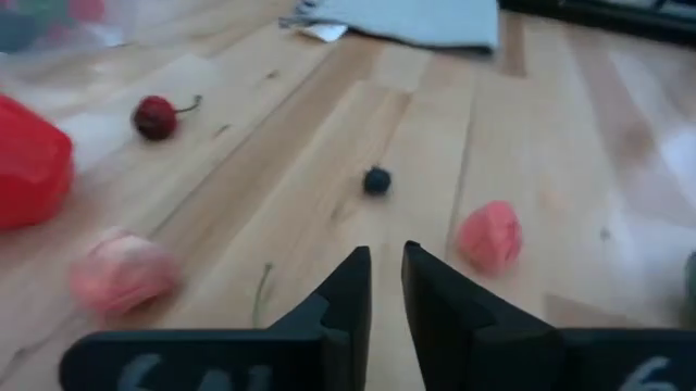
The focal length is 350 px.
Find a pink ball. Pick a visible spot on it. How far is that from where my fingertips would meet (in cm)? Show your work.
Where the fingertips would meet: pixel (384, 260), depth ≈ 11.0 cm
Pink ball: pixel (124, 273), depth ≈ 11.3 cm
Ahead = object depth − fingertip depth = 11.3 − 11.0 = 0.3 cm
Right of the fingertips ≈ -8.4 cm
Down from the fingertips ≈ 0.5 cm
Total distance = √(ahead² + right² + down²) = √(0.3² + (-8.4)² + 0.5²) = 8.4 cm
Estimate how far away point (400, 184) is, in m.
0.191
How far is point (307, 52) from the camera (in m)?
0.297
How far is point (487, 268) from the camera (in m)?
0.152
